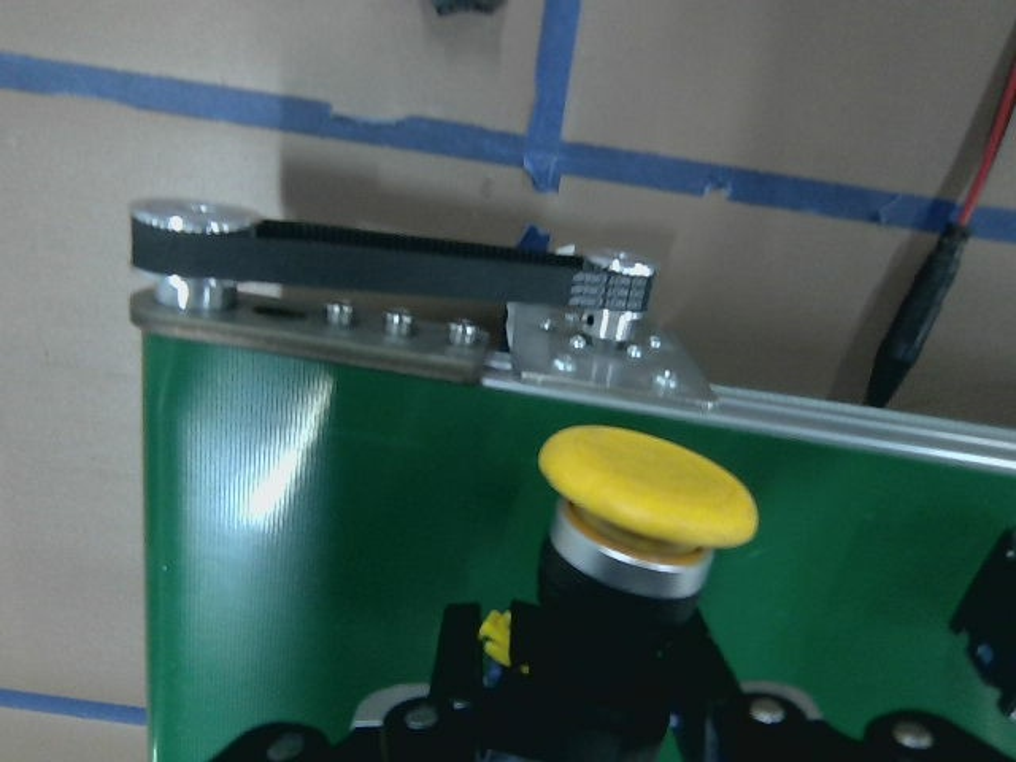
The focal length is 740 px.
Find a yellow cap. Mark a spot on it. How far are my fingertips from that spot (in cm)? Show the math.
Where the fingertips would meet: pixel (569, 648), depth ≈ 16.0 cm
Yellow cap: pixel (651, 488), depth ≈ 13.6 cm
Ahead = object depth − fingertip depth = 13.6 − 16.0 = -2.4 cm
Right of the fingertips ≈ 1.3 cm
Down from the fingertips ≈ -3.8 cm
Straight-line distance = √(ahead² + right² + down²) = √((-2.4)² + 1.3² + (-3.8)²) = 4.7 cm
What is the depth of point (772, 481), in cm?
17.2
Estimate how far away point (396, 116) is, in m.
0.212
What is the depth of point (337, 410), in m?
0.167
